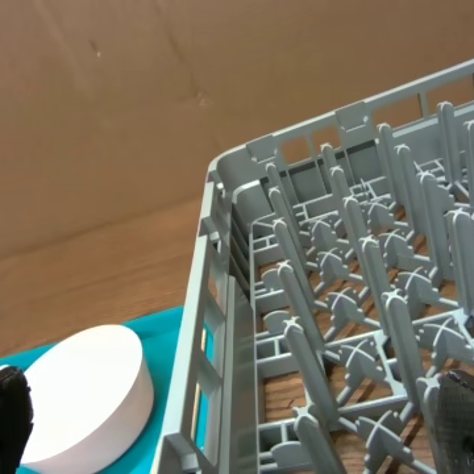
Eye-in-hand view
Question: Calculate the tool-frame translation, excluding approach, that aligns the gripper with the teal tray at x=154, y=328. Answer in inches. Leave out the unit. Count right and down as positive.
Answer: (-3.0, 7.0)

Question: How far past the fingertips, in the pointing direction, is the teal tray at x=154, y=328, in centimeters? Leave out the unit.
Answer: 26.1

